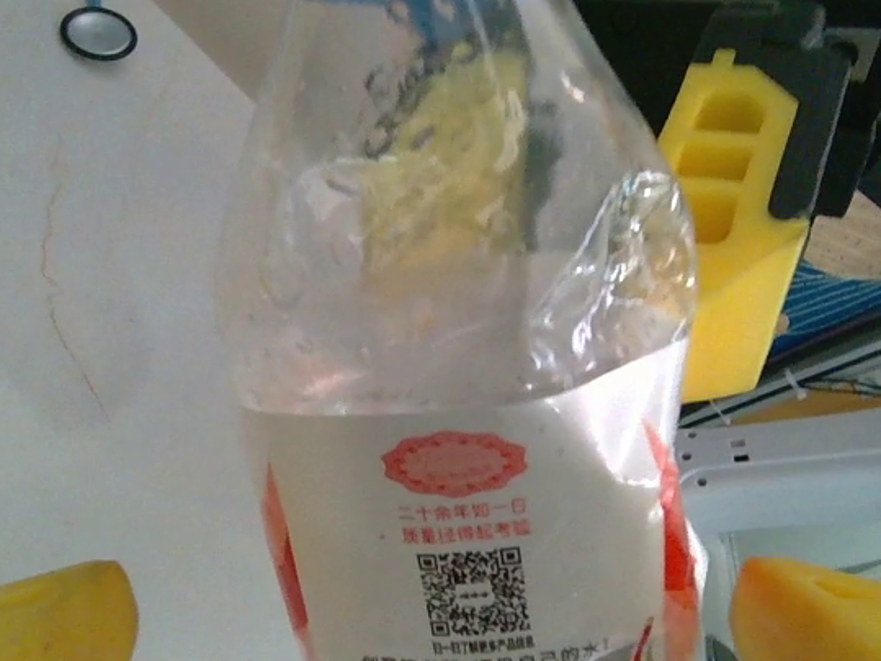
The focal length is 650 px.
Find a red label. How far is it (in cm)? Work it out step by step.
Location: (447, 462)
Endpoints: (384, 463), (525, 463)
Span in the image = 525 − 384 = 141 px
Actual span ≈ 1.4 cm
Depth = focal length × actual span ÷ span in the image = 650 × 1.4 ÷ 141 = 6.5 cm
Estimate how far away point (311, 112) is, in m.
0.07
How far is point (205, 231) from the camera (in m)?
0.44
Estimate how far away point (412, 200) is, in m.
0.07
